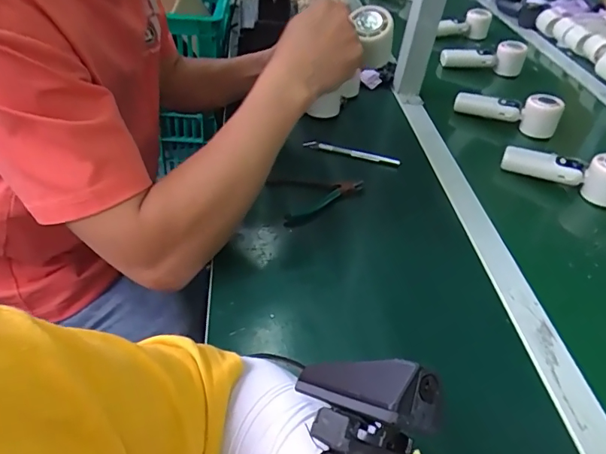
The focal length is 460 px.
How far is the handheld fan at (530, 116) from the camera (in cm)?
78.2
